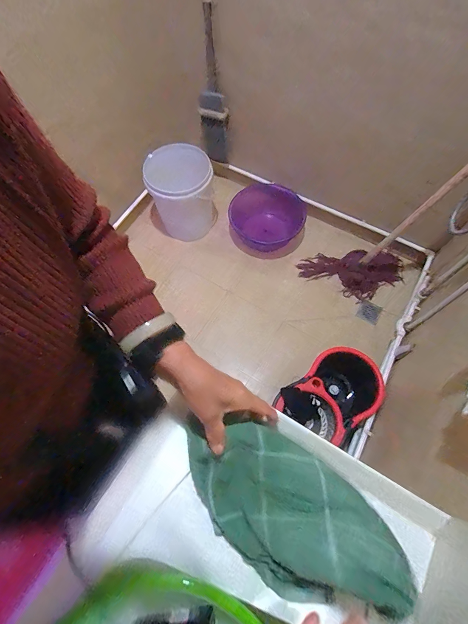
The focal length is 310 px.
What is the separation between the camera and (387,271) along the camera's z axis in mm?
1501

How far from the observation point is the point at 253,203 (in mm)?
1652

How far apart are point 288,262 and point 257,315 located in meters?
0.338

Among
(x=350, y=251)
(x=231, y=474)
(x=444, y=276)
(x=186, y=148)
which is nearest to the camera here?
(x=231, y=474)

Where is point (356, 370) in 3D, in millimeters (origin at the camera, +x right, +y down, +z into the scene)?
(446, 214, 1125)

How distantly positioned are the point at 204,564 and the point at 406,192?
1327 mm

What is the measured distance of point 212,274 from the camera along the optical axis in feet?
5.115

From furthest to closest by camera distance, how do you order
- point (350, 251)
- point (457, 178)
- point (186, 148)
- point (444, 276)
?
point (350, 251) > point (186, 148) > point (444, 276) > point (457, 178)

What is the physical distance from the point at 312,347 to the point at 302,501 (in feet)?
3.321

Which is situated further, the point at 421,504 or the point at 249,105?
the point at 249,105

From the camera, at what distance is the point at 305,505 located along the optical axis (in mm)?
374

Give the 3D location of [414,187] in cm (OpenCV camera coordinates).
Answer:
(67.8, -46.7, 115.6)

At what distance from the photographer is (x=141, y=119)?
156.9 cm

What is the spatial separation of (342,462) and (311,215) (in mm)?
1416

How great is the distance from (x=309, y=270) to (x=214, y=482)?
128.6cm

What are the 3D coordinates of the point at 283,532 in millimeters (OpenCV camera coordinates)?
(60, 268, 374)

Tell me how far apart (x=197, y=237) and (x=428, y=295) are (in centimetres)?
106.4

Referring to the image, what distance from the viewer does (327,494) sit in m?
0.374

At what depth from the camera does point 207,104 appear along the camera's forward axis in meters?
1.465

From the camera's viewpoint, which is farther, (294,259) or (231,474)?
(294,259)

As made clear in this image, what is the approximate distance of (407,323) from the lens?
1.175 metres

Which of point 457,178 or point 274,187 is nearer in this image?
point 457,178

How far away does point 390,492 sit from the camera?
420 millimetres
